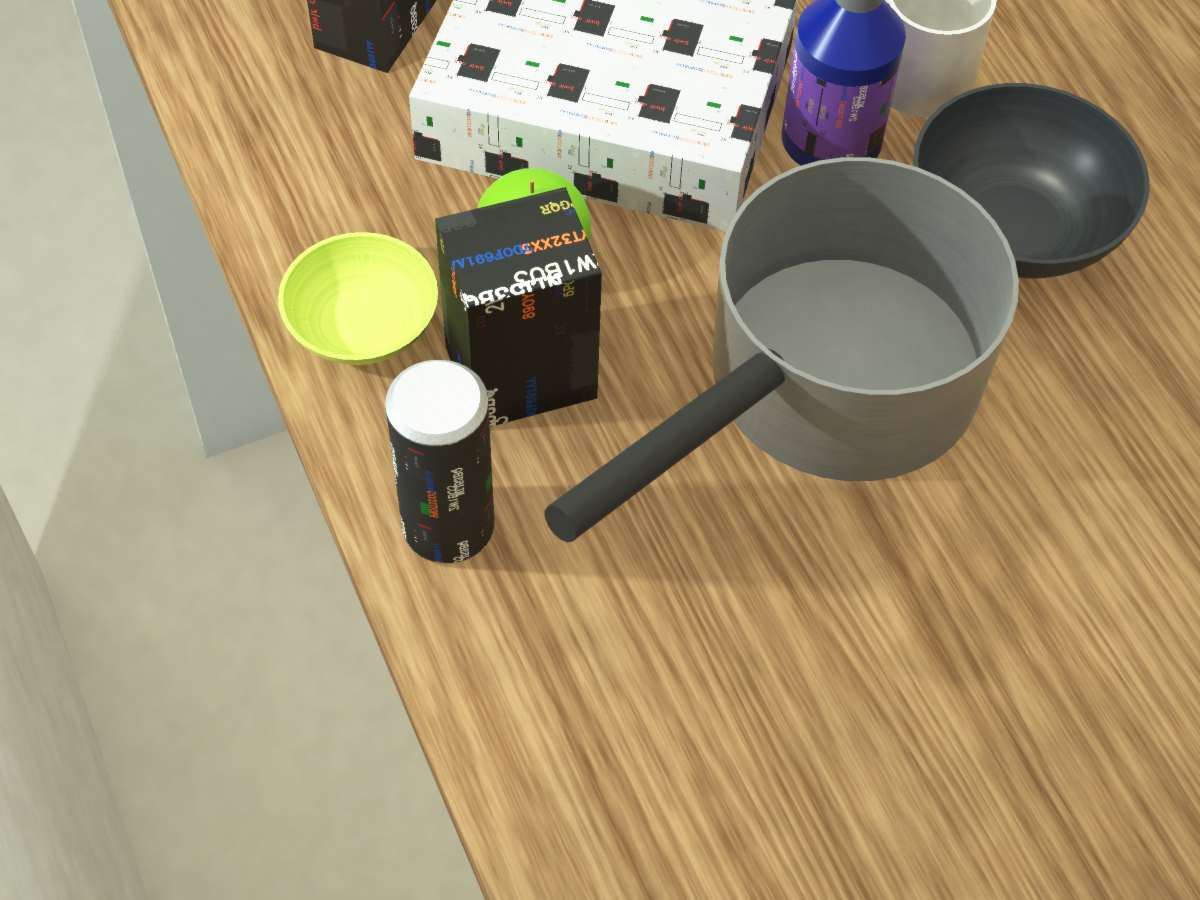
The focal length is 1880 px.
**Question:** Estimate the camera's range to the mug located at (x=937, y=53). Report lengths in centimeters.
**Answer:** 120.9 cm

**Question:** How far does the point at (x=1098, y=186) lie from the point of view of this shot? Report lengths in centimeters.
**Answer:** 120.6 cm

**Question:** What's the camera's distance to the point at (x=1118, y=319)? Report lengths in centimeters.
**Answer:** 117.3 cm

**Question:** What's the range from the camera to the point at (x=1002, y=575)? Report lengths in centimeters.
**Answer:** 107.4 cm

**Question:** Is distance camera to the bowl located at (x=1040, y=171) smaller than 300 cm?
**Answer:** yes

**Question:** What is the distance between the camera and the point at (x=960, y=158)? Report lengths in centimeters.
**Answer:** 122.0 cm

**Question:** what is distance of the pot located at (x=842, y=315) to the camera
Report lengths in centimeters.
**Answer:** 116.5 cm

**Question:** Distance of the point at (x=367, y=390) from camera < 70 cm?
**Answer:** no

